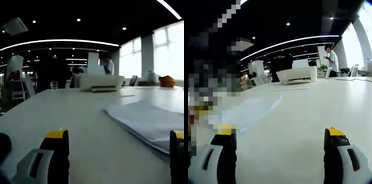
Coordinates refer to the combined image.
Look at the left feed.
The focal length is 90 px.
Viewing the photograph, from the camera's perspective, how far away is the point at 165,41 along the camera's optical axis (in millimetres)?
1834

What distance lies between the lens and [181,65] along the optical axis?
1472mm

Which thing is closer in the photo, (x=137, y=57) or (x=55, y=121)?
(x=55, y=121)

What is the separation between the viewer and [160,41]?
1991 millimetres

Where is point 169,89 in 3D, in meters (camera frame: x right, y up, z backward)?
(0.945, 0.021, -0.865)

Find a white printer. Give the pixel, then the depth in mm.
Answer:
(101, 82), 866 mm

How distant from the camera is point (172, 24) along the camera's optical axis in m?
1.351

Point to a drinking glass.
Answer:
[54,85]

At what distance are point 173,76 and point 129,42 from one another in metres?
2.670

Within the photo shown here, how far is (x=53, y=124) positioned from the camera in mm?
230

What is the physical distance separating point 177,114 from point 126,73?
4.115m

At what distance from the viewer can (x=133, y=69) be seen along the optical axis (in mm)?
3531

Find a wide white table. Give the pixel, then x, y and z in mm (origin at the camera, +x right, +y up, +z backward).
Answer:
(77, 114), at (-49, -75, -304)

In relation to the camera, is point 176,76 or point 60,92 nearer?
point 60,92

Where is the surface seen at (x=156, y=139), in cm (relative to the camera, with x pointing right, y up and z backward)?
(10.9, -9.0, -12.4)

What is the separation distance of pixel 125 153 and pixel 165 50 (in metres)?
3.009

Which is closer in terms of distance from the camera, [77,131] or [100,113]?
[77,131]

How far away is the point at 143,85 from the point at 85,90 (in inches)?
86.48

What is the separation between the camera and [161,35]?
1.918 metres

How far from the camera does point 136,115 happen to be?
261 millimetres
